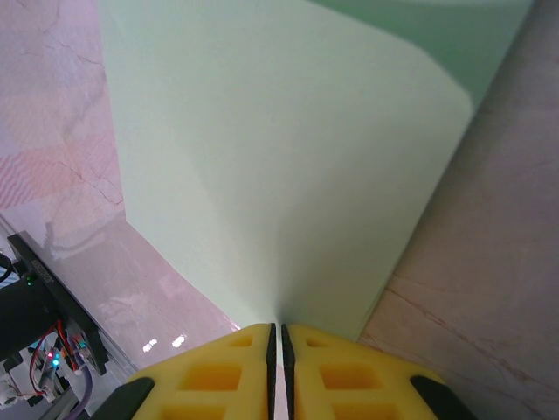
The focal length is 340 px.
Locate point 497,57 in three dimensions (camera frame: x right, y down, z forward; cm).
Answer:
(2.6, -1.8, 4.0)

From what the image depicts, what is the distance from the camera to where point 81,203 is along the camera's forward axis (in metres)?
0.173

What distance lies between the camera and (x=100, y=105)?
0.115 meters

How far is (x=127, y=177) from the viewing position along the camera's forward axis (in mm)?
123

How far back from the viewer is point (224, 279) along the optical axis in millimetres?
105

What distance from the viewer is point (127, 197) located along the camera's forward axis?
0.131 m

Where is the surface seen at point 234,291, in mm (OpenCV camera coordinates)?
(-12, 24, 104)

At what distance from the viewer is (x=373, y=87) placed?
5.1cm

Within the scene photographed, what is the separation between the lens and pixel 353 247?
0.215 ft

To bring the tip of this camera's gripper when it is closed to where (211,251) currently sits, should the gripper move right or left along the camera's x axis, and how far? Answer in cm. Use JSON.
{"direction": "left", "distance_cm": 2.1}

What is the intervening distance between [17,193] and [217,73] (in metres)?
0.295

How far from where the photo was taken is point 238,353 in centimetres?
7.2

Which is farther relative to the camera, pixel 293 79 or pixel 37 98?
pixel 37 98

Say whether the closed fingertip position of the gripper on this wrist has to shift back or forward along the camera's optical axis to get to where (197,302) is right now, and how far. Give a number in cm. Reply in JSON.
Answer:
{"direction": "forward", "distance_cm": 3.3}

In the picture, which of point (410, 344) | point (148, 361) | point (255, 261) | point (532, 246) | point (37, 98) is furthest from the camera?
point (148, 361)

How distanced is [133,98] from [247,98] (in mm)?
47

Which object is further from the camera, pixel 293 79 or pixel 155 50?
pixel 155 50

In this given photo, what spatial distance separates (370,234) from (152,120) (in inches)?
2.71

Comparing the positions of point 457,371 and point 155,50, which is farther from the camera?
point 155,50

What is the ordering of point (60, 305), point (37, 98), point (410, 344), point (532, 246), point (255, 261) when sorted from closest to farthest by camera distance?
point (532, 246), point (410, 344), point (255, 261), point (37, 98), point (60, 305)

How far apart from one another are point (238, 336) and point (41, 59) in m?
0.133

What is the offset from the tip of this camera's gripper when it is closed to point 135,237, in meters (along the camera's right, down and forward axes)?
(-0.059, -0.024, 0.048)

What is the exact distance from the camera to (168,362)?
0.225ft

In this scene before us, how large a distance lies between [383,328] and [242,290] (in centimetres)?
4.4

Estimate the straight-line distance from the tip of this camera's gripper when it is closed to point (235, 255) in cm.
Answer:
2.6

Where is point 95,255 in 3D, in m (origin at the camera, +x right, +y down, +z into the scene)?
(-0.103, 0.025, 0.195)

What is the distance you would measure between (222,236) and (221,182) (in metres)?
0.017
